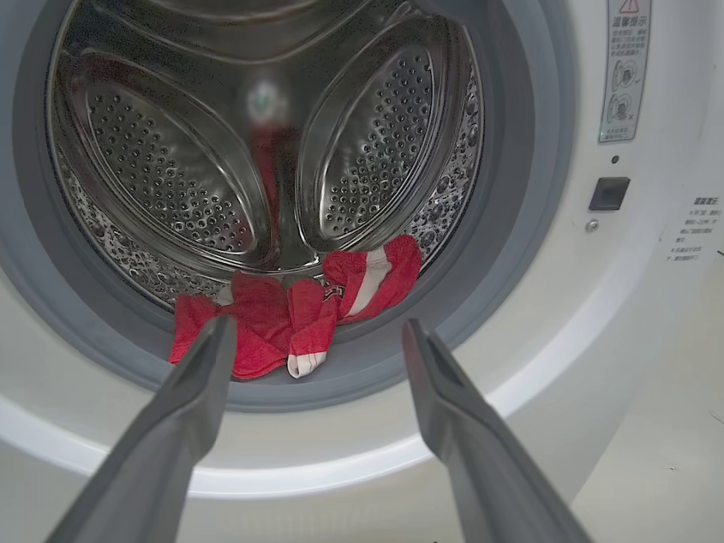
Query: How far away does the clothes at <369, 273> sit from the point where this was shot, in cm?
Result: 34.7 cm.
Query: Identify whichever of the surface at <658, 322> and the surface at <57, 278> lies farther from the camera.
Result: The surface at <658, 322>.
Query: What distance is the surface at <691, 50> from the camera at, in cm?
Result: 21.8 cm.
